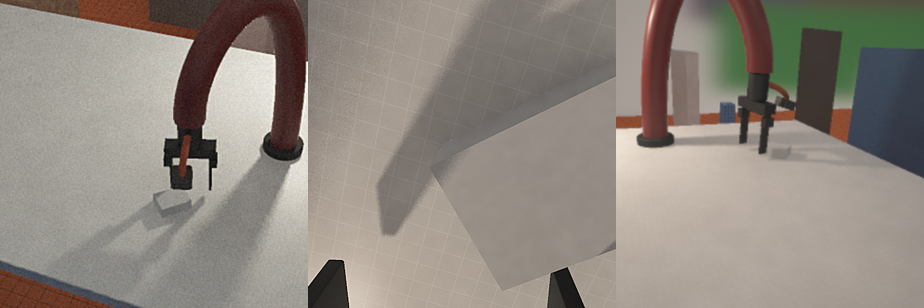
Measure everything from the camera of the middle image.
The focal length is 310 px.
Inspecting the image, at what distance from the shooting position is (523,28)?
0.097 metres

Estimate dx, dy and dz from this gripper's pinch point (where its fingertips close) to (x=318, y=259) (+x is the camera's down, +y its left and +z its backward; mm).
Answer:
(-4, 55, -20)

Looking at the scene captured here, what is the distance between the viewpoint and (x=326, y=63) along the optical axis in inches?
4.21

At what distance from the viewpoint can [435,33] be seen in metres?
0.100

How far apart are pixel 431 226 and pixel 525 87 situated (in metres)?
0.063

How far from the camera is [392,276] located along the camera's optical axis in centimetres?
13.1

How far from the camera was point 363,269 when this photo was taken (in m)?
0.132

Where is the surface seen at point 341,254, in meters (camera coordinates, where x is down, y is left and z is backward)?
(0.041, 0.049, -0.130)

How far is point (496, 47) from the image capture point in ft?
0.326

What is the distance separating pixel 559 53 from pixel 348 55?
69 millimetres

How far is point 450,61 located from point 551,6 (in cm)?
3.5

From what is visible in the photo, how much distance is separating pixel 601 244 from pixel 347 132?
9.2 centimetres

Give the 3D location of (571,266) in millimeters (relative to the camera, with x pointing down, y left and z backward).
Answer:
(44, -43, -121)

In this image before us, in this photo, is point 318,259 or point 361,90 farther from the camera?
point 318,259

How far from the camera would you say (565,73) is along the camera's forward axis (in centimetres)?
9.9

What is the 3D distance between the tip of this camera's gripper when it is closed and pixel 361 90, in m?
0.076

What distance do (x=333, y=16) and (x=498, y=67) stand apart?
56mm

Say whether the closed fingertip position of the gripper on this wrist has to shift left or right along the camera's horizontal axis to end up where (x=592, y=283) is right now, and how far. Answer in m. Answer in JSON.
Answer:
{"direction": "right", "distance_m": 0.057}

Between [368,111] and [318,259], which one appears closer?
[368,111]

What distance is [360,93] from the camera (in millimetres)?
109

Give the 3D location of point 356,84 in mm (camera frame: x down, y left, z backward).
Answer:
(-24, 36, -108)

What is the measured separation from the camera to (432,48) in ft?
0.333

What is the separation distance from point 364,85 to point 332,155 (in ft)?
0.097
